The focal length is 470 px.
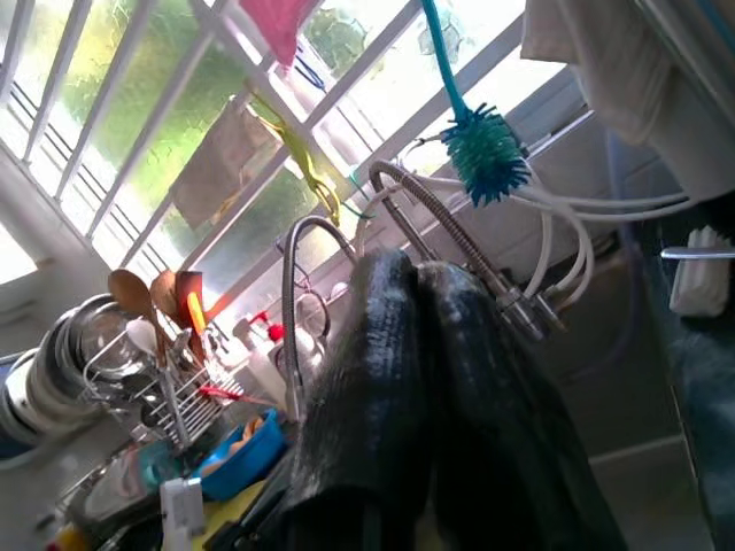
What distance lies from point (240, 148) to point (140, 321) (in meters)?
0.352

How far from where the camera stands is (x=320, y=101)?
638 mm

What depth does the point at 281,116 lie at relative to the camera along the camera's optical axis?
66.9cm

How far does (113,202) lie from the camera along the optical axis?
89.8 cm

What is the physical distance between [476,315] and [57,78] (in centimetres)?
102.1

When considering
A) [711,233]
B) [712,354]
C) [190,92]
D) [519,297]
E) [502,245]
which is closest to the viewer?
[712,354]

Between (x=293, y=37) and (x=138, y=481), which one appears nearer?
(x=293, y=37)

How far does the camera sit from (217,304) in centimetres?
85.8

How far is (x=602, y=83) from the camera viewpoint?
0.336m

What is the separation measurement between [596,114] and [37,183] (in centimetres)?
104.7

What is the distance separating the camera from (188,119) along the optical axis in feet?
2.549

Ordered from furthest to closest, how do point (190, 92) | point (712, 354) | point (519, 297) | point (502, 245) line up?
point (190, 92), point (502, 245), point (519, 297), point (712, 354)

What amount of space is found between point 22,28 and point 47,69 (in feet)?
0.232

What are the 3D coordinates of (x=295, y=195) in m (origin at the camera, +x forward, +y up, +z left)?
(0.743, 0.117, 0.115)

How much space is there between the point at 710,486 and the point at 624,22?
0.952ft

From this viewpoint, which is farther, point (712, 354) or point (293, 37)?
point (293, 37)

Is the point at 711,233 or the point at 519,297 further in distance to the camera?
the point at 519,297

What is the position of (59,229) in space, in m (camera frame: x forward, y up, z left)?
(0.965, 0.081, 0.654)

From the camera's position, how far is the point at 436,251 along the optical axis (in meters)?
0.601

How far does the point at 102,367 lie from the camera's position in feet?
2.630

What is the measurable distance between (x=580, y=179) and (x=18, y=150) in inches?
41.90

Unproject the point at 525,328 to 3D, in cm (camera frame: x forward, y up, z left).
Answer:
(41.5, -5.6, -14.5)

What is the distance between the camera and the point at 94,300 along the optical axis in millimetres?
823
